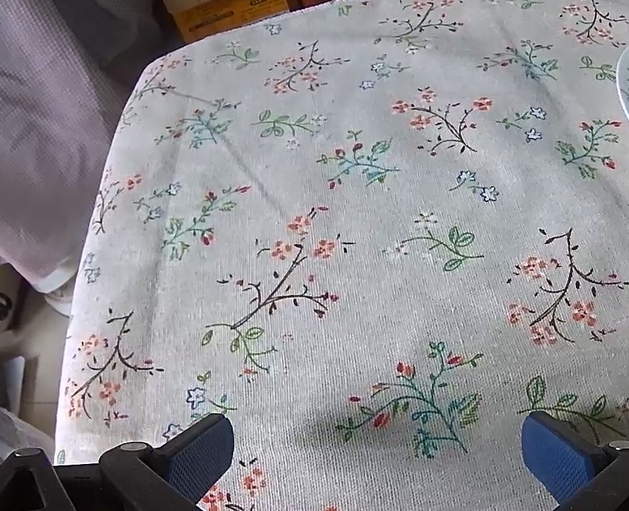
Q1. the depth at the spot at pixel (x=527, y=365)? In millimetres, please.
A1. 161mm or so.

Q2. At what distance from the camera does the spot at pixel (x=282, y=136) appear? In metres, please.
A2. The camera is 0.27m from the spot at pixel (x=282, y=136).

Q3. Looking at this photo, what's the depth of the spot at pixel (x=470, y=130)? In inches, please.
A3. It's 9in away.

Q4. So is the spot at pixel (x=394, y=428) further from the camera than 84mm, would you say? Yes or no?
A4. Yes.

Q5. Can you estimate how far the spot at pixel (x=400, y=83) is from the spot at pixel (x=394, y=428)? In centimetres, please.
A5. Just about 20cm.

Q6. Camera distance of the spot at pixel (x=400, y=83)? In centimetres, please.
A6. About 28cm.

